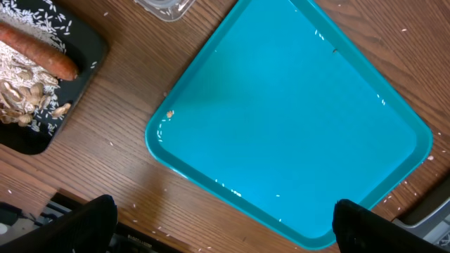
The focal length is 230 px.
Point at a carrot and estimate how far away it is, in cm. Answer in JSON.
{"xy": [39, 52], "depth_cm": 25.7}
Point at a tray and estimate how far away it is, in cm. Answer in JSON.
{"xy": [283, 126], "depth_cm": 35.8}
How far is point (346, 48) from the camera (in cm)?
31.9
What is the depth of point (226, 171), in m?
0.373
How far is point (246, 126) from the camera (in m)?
0.350
